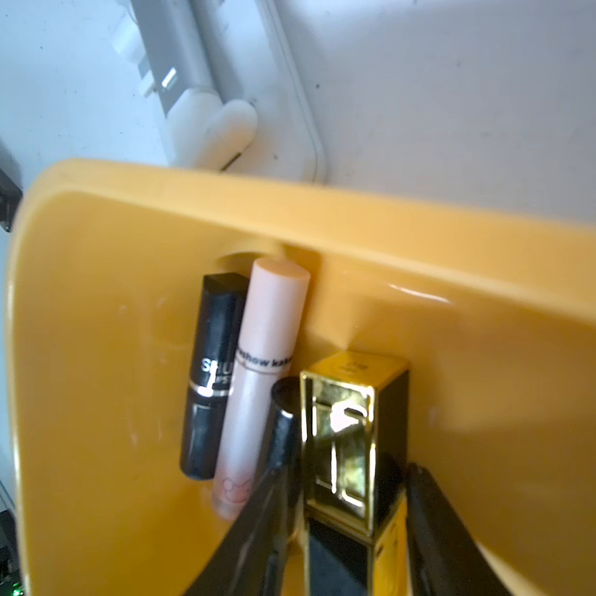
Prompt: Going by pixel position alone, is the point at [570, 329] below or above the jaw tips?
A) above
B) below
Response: A) above

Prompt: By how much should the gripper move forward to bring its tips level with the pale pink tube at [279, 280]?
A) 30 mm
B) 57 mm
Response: A) 30 mm

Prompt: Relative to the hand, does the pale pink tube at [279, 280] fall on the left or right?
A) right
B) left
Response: B) left

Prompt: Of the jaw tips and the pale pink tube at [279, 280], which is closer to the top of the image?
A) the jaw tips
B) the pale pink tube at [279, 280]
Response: B) the pale pink tube at [279, 280]

